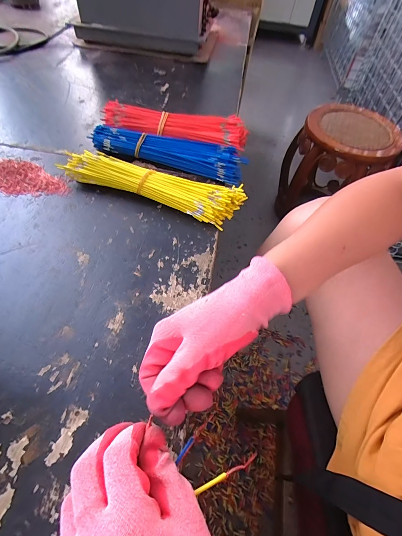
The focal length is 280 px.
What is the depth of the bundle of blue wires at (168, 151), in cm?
47.5
